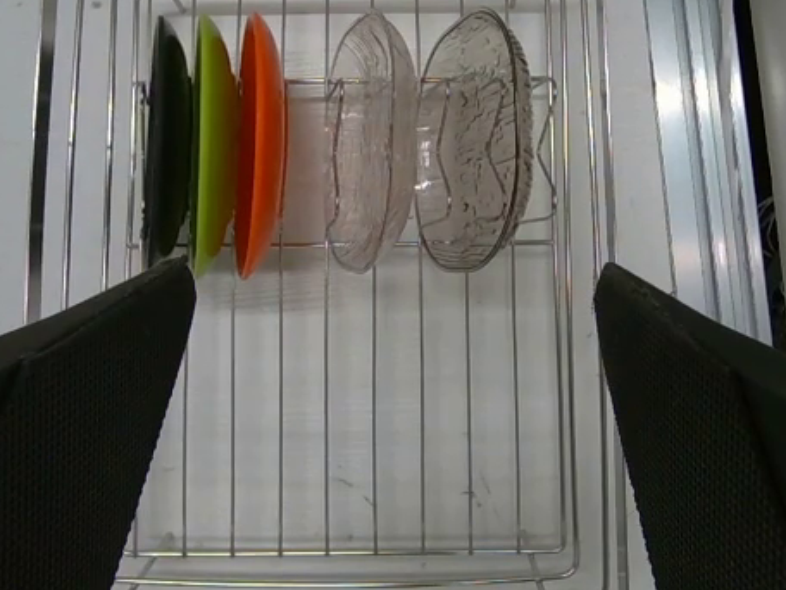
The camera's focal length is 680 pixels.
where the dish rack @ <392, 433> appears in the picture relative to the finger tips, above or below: Below
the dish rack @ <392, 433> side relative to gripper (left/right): Left
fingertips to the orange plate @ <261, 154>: 18.9 centimetres
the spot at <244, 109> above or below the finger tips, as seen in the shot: Above
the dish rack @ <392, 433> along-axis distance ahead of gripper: 8.2 centimetres
